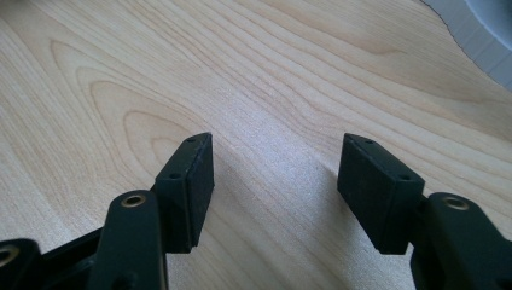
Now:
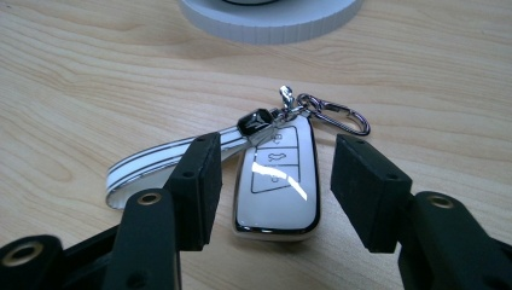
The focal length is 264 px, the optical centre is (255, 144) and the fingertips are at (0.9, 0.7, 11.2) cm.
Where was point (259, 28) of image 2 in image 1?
out of view
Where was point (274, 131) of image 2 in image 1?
out of view
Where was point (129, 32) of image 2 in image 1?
[384, 58]
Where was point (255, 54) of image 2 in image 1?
out of view
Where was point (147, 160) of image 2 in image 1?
out of view
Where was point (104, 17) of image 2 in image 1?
[340, 23]
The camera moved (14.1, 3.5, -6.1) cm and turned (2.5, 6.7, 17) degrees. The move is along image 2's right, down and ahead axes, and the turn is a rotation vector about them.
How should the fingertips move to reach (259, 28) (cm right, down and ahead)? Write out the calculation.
Match in image 1: out of view, so can't triangulate
Estimated depth ≈ 18.9 cm
Right of the camera = (x - centre x) * depth / focal length = (259 - 255) * 18.9 / 264 = 0.3 cm
Down from the camera = (y - centre y) * depth / focal length = (28 - 144) * 18.9 / 264 = -8.3 cm
Offset = (right, down, depth) - fingertips = (0.3, -8.3, 18.9) - (0.9, 0.7, 11.2) = (-0.6, -9.0, 7.7) cm
Between the fingers? no
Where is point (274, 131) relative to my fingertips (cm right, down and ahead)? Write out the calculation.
Match in image 1: out of view, so can't triangulate
Estimated depth ≈ 12.7 cm
Right of the camera = (x - centre x) * depth / focal length = (274 - 255) * 12.7 / 264 = 0.9 cm
Down from the camera = (y - centre y) * depth / focal length = (131 - 144) * 12.7 / 264 = -0.6 cm
Offset = (right, down, depth) - fingertips = (0.9, -0.6, 12.7) - (0.9, 0.7, 11.2) = (0.0, -1.3, 1.5) cm
Between the fingers? no
